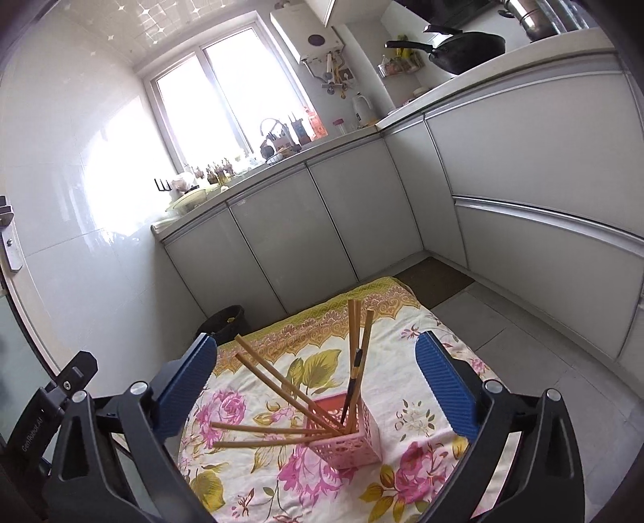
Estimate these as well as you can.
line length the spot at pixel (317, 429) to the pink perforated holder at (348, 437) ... 49 mm
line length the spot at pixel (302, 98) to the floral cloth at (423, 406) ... 1864 mm
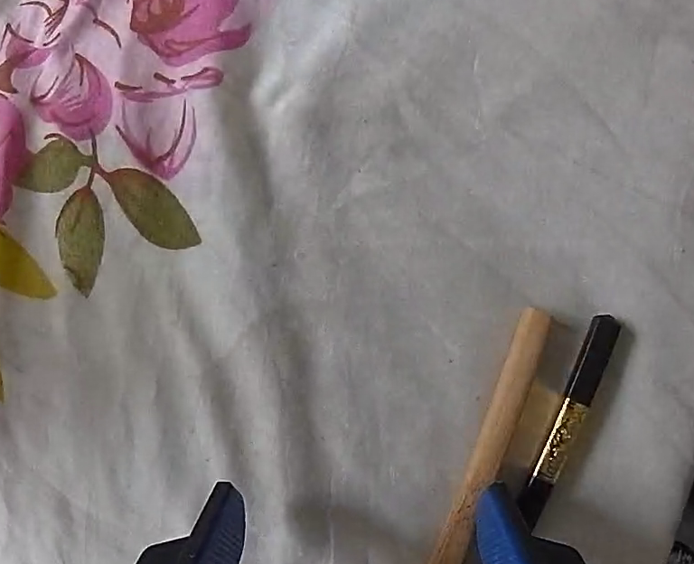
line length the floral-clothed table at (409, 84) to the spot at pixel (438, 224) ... 36 mm
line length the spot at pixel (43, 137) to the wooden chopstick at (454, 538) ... 154 mm
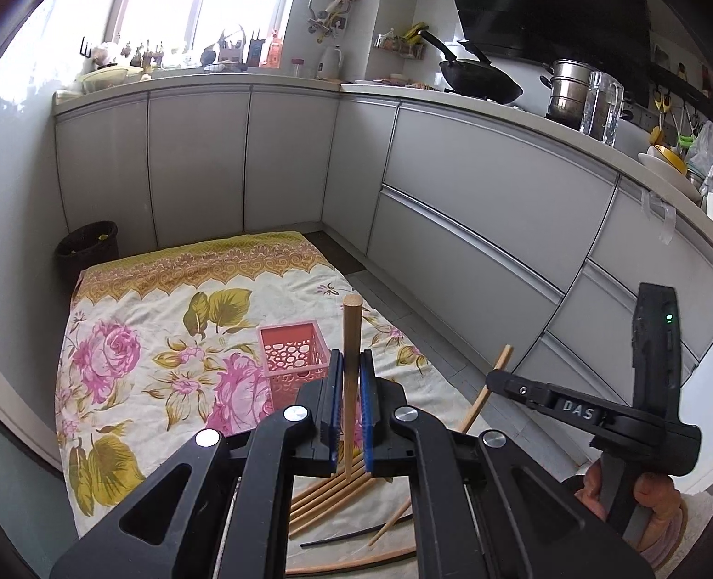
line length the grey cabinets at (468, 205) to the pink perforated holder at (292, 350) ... 634 mm
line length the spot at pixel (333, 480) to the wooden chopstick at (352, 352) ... 253 mm
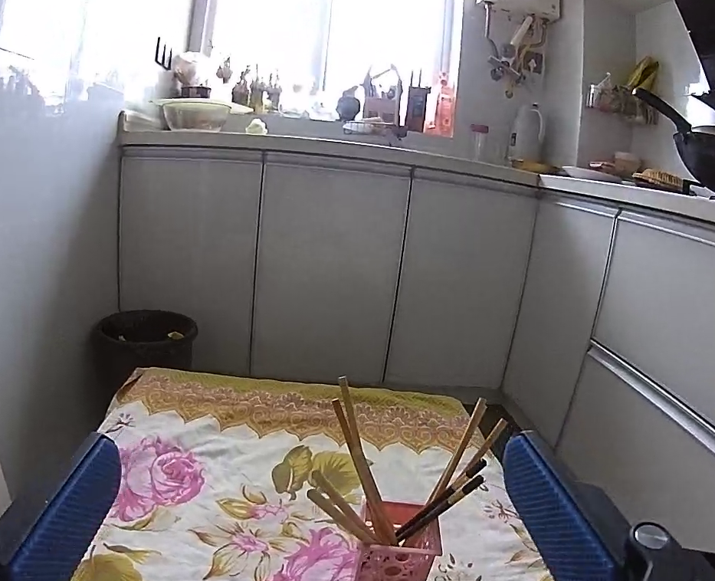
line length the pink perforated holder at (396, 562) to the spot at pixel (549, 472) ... 349 mm
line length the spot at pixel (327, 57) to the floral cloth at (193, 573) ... 1852 mm
